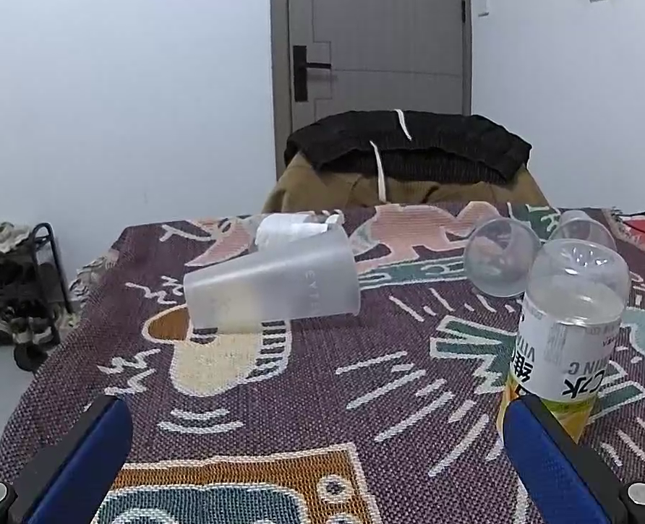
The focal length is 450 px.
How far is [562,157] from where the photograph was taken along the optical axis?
4.300ft

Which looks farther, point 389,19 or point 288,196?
point 389,19

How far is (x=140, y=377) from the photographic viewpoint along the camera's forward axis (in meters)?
0.328

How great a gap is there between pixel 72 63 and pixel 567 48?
6.059 feet

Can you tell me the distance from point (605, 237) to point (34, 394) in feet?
1.830

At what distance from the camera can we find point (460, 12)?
1.696 m

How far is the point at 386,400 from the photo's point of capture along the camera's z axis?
0.307 metres

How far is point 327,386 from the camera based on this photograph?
32.6 centimetres

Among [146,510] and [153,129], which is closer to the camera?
[146,510]

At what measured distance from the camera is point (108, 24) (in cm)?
146.1

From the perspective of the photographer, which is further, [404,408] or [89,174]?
[89,174]

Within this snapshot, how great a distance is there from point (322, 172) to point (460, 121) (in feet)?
1.010

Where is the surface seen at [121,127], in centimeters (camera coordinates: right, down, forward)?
(-82.1, -55.2, 163.2)

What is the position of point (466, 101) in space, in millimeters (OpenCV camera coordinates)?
(652, -728, 1857)

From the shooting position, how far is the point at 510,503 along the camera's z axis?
0.693ft

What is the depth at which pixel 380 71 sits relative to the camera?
68.62 inches

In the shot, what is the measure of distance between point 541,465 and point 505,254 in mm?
387

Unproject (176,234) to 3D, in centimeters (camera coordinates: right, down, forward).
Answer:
(-19.8, -3.7, 58.0)

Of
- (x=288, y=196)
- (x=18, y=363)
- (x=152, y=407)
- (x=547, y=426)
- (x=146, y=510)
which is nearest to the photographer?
(x=547, y=426)

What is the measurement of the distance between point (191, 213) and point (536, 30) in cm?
154.7

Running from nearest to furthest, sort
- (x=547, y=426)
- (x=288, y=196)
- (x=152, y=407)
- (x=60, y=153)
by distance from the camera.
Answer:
(x=547, y=426)
(x=152, y=407)
(x=288, y=196)
(x=60, y=153)

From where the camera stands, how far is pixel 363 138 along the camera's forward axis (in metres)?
0.851

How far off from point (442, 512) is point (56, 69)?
195.8 cm
